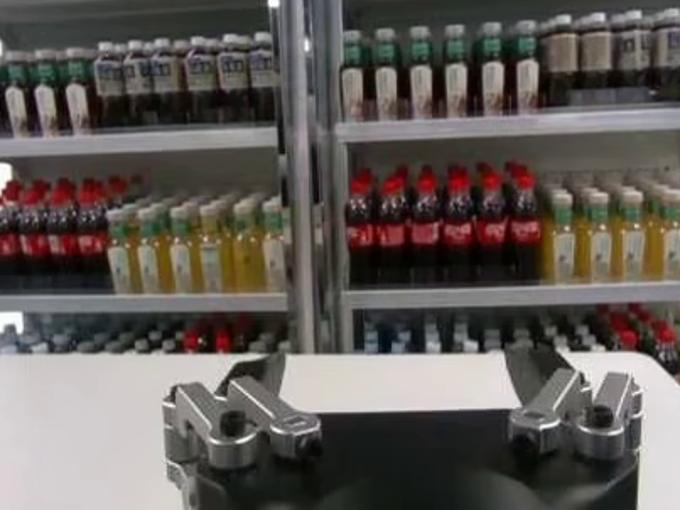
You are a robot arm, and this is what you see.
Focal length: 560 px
The distance between the camera and point <552, 46> comes out to 1.099m.
The distance of the bottle shelves at <515, 127> from point <490, 127> is about 0.051m.
The z-distance from the camera to the bottle shelves at <515, 127> is 1.109m.
The depth of point <353, 240> is 1.193m.
